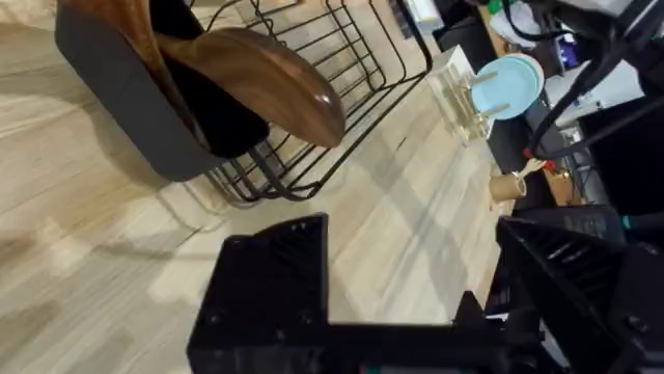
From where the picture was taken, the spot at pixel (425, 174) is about 67.8 centimetres away.
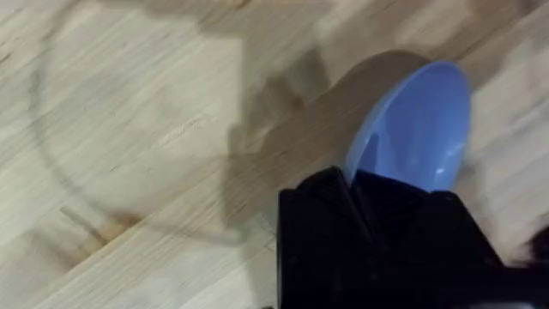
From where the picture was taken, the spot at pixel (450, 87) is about 23.3 centimetres away.
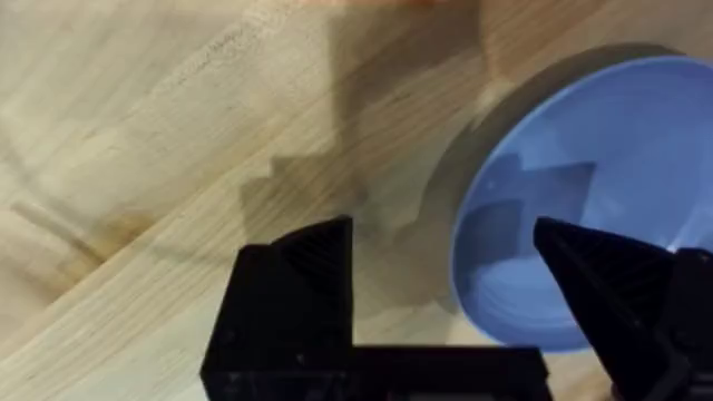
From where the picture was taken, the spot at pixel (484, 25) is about 18.7 centimetres away.
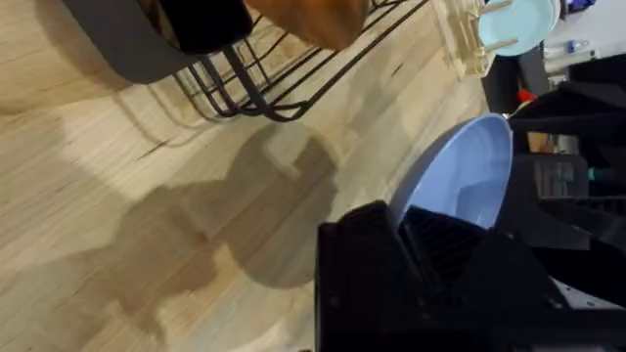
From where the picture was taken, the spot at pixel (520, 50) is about 64.5 centimetres away.
